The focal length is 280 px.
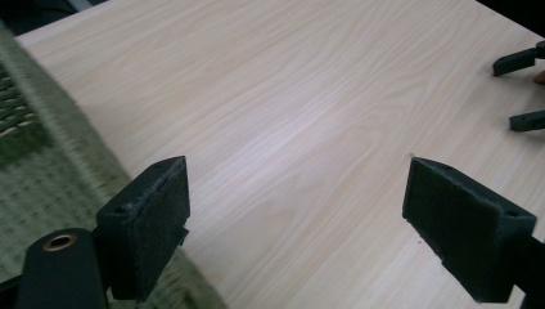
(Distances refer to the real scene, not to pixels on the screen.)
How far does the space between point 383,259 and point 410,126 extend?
0.150 m

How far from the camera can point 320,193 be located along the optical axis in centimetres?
26.2

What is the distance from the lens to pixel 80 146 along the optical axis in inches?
5.63

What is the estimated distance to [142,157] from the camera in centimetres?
26.6

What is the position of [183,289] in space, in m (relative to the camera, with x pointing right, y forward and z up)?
(-0.031, 0.095, -0.046)

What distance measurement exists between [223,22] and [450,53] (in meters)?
0.306

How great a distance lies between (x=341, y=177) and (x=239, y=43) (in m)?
0.208

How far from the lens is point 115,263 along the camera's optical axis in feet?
0.217

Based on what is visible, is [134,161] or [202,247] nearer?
[202,247]

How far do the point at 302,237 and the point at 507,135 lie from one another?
0.873 feet

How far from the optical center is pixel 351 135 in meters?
0.295

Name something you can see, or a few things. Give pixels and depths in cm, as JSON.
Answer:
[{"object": "basket", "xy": [39, 174], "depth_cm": 24.4}]

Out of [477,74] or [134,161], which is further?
[477,74]

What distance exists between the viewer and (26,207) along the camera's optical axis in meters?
0.231

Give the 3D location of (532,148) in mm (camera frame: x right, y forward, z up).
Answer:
(289, 307, 7)

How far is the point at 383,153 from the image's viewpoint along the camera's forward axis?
288 millimetres

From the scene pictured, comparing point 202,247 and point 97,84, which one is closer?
point 202,247

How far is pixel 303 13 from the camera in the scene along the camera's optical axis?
15.15 inches
